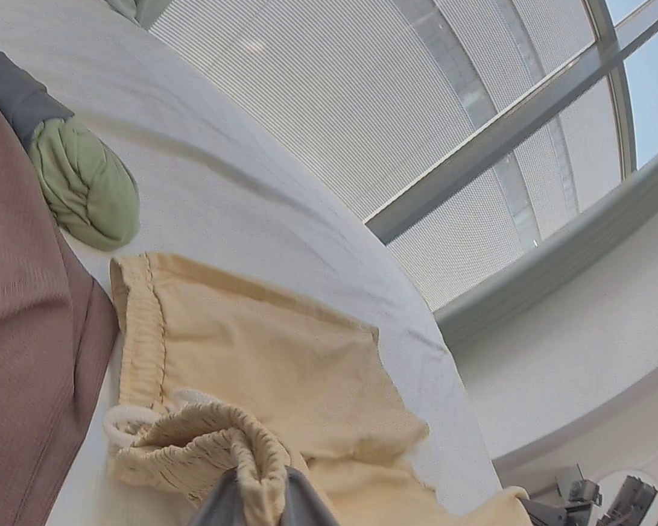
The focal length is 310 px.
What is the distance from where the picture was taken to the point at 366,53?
44.42 inches

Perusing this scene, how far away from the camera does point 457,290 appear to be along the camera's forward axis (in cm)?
189.2

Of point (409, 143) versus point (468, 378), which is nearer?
point (409, 143)

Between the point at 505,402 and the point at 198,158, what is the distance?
6.865 ft

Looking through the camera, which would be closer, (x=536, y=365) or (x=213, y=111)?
(x=213, y=111)

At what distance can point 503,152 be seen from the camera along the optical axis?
1368 mm

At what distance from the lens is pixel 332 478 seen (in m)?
0.237

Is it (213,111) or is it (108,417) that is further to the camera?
(213,111)

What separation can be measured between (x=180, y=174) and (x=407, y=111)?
120.0cm

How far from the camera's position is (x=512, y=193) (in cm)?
155.4

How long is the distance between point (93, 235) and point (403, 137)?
4.596 feet

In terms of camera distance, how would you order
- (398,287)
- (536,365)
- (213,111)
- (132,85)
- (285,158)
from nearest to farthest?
(132,85) < (213,111) < (285,158) < (398,287) < (536,365)

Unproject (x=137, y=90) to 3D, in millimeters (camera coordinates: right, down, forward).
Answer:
(-302, -306, 432)

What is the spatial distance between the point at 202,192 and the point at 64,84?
238 mm

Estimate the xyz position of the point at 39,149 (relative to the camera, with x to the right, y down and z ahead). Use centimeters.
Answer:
(-21.1, -9.7, 16.8)

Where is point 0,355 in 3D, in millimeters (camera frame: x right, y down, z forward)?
(-153, 40, 91)

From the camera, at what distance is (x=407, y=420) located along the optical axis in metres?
0.412

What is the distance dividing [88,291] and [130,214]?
0.280 feet

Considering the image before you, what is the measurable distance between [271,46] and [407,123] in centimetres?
64.6

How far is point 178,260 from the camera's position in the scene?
24.2 centimetres

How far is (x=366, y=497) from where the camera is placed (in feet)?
0.892

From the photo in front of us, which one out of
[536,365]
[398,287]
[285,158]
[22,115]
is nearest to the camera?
[22,115]

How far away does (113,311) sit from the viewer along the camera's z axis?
185 mm
